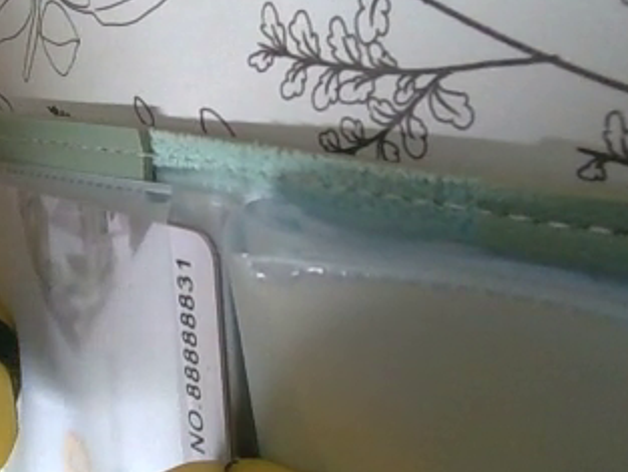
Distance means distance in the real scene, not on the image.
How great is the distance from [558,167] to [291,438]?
0.042 metres

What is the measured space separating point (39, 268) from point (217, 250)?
0.131 feet

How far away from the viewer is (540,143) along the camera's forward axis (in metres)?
0.064

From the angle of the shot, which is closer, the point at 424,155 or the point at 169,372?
the point at 424,155

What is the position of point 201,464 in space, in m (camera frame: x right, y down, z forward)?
(-0.013, 0.026, 0.088)

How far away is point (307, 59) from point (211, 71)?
0.045 feet

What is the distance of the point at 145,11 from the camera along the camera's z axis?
0.291 ft

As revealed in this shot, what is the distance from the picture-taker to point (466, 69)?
66 mm

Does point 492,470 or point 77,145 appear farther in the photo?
point 77,145

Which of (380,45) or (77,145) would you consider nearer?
(380,45)

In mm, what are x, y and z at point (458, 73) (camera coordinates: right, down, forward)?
(12, -14, 66)

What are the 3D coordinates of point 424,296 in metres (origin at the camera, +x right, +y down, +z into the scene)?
(0.010, 0.005, 0.071)

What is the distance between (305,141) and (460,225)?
0.019 m

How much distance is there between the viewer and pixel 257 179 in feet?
0.272

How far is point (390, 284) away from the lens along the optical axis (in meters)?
0.073

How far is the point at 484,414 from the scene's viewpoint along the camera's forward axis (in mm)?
70

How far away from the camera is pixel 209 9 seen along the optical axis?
0.082 m

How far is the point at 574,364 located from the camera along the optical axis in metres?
0.064

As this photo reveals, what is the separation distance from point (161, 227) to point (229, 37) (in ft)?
0.078

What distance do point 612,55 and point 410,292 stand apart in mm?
26

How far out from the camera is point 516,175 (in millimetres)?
66
